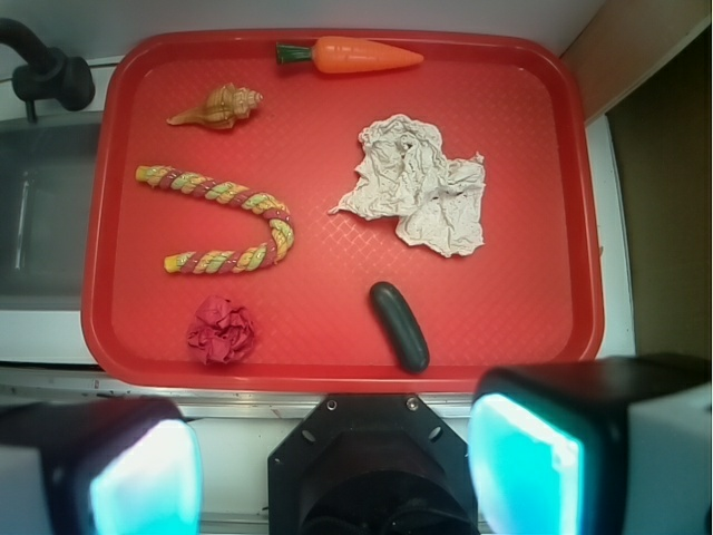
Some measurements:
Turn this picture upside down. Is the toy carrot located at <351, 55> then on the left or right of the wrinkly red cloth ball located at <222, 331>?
Left
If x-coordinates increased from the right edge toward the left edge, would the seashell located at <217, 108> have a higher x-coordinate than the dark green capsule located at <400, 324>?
Yes
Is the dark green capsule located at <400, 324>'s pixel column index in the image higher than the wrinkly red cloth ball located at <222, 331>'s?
Yes
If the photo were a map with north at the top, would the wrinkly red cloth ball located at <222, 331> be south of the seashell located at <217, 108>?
Yes
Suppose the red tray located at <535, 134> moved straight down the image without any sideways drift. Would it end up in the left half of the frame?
No
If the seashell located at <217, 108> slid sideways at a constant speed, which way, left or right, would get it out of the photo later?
Right
